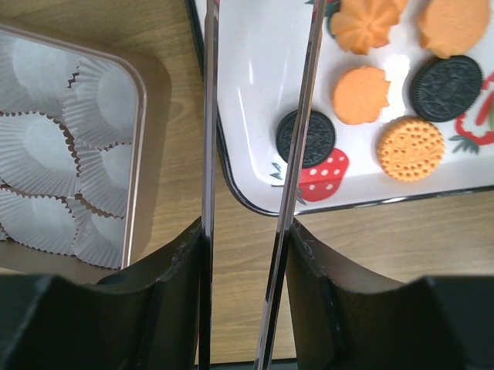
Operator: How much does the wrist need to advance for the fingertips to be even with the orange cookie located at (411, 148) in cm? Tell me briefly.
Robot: Around 8.7 centimetres forward.
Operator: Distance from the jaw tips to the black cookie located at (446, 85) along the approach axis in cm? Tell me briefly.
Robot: Close to 10.7 centimetres.
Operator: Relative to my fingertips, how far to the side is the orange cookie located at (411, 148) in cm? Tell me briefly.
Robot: Roughly 12.5 centimetres right for the orange cookie located at (411, 148).
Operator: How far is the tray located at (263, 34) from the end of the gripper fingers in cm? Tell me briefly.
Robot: About 14.3 centimetres straight-line.
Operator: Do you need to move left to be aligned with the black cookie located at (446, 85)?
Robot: No.
